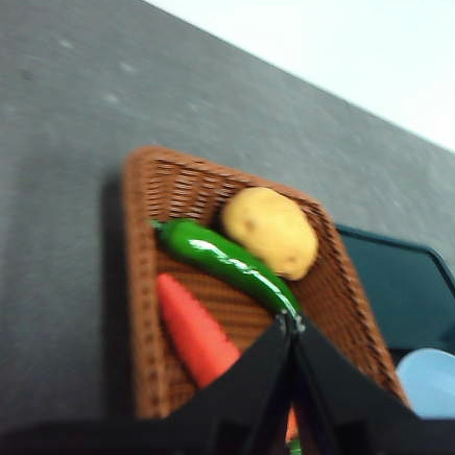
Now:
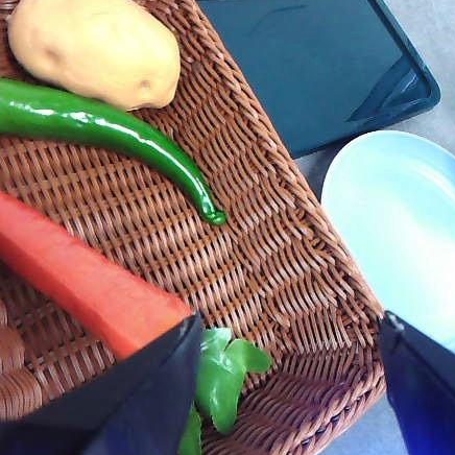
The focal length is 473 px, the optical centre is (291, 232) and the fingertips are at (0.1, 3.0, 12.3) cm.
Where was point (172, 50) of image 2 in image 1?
[314, 244]
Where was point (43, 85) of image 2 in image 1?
[231, 241]
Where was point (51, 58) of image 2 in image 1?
[247, 227]
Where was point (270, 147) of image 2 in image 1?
[366, 325]
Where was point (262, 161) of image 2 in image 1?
[358, 333]
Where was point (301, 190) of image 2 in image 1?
[385, 360]
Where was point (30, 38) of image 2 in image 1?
[241, 211]
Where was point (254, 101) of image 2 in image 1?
[359, 291]
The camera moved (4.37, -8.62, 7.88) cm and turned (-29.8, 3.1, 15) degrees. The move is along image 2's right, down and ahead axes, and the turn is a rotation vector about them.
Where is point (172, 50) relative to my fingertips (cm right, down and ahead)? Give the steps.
Match in image 1: (314, 244)
Lens distortion: small
Corrected for the turn = (314, 244) rotated by (29.8, -3.1, -15) degrees = (256, -24)
Shift in x = 256 - 172 = 84 px
Pixels from centre = 256 - 291 = -35 px
Depth = (focal length * move right - pixels from centre * move ahead) / shift = (473 * 4.37 - (-35) * 7.88) / 84 = (2067.01 - (-275.8)) / 84 = 2342.81 / 84 = 27.9 cm
Right of the camera = (x - centre x) * depth / focal length = (172 - 291) * 27.9 / 473 = -7.0 cm
Down from the camera = (y - centre y) * depth / focal length = (50 - 232) * 27.9 / 473 = -10.7 cm
From the fingertips = (right, down, depth) - fingertips = (-7.0, -10.7, 27.9) - (0.1, 3.0, 12.3) = (-7.1, -13.7, 15.6) cm
Is that point where the fingertips would close? no
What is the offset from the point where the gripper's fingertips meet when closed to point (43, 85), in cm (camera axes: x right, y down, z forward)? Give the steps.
Match in image 1: (231, 241)
Lens distortion: small
Corrected for the turn = (231, 241) rotated by (29.8, -3.1, -15) degrees = (164, -2)
Shift in x = 164 - 43 = 121 px
Pixels from centre = 164 - 291 = -127 px
Depth = (focal length * move right - pixels from centre * move ahead) / shift = (473 * 4.37 - (-127) * 7.88) / 121 = (2067.01 - (-1000.76)) / 121 = 3067.77 / 121 = 25.4 cm
Right of the camera = (x - centre x) * depth / focal length = (43 - 291) * 25.4 / 473 = -13.3 cm
Down from the camera = (y - centre y) * depth / focal length = (85 - 232) * 25.4 / 473 = -7.9 cm
From the fingertips = (right, down, depth) - fingertips = (-13.3, -7.9, 25.4) - (0.1, 3.0, 12.3) = (-13.4, -10.9, 13.1) cm
Is that point where the fingertips would close? no
